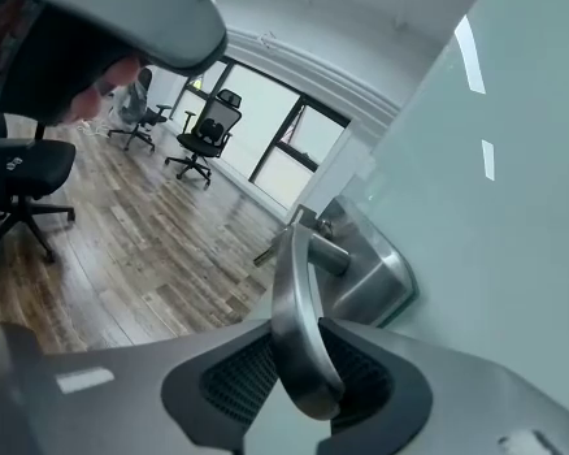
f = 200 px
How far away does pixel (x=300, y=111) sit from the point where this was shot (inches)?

Approx. 108.6in.

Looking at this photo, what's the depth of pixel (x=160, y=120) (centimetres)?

Approx. 237.1cm.

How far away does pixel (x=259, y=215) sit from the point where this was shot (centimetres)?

Approx. 269.0cm.

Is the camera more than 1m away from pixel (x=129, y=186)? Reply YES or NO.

YES.

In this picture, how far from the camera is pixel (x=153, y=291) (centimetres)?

Approx. 108.3cm.

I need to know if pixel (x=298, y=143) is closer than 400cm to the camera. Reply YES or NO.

YES.

